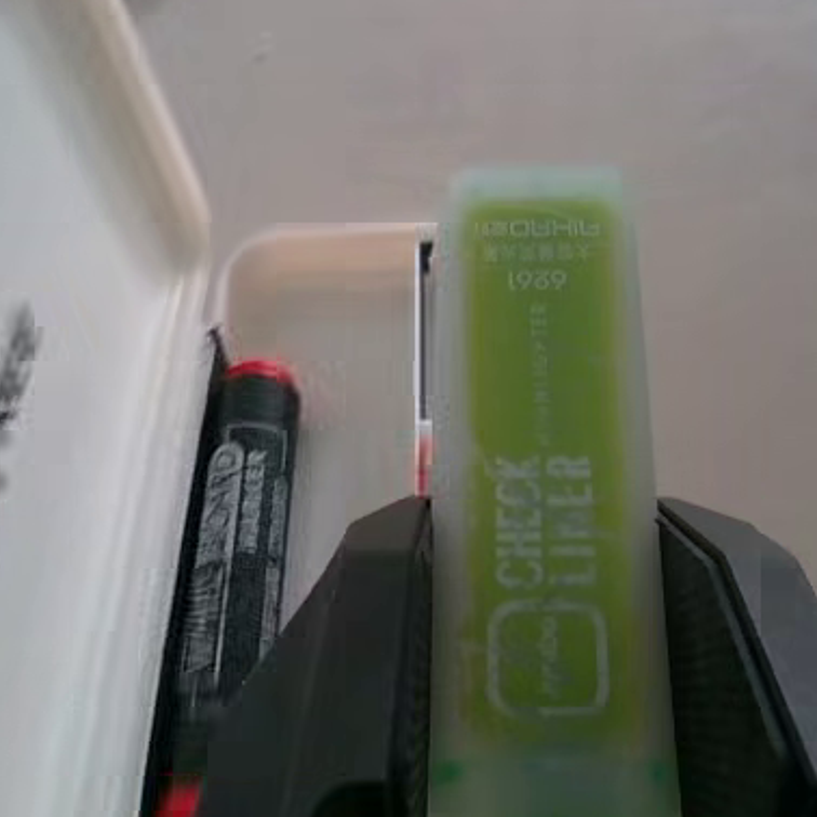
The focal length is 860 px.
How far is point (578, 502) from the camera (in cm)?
8.7
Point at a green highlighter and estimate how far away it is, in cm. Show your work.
Location: (543, 573)
Edge pixels: (435, 577), (660, 577)
Size in the image = 660 - 435 = 225 px
Actual size: about 2.2 cm
Depth = focal length * actual size / size in the image = 860 * 2.2 / 225 = 8.4 cm
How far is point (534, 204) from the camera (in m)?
0.102
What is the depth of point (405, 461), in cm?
18.9
